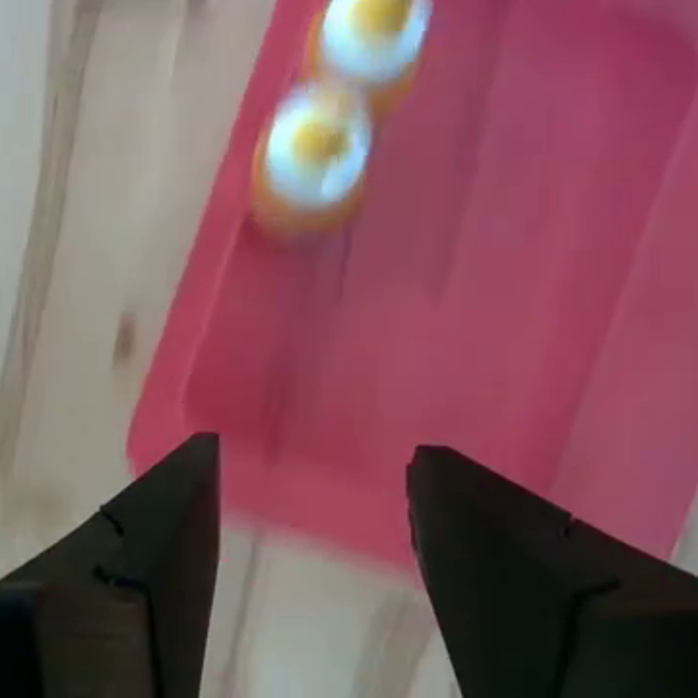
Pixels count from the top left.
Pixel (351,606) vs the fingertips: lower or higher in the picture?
lower
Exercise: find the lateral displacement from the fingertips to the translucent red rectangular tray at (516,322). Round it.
right: 10 cm
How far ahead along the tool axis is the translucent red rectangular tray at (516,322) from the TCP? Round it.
approximately 16 cm
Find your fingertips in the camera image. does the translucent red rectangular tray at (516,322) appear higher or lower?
higher
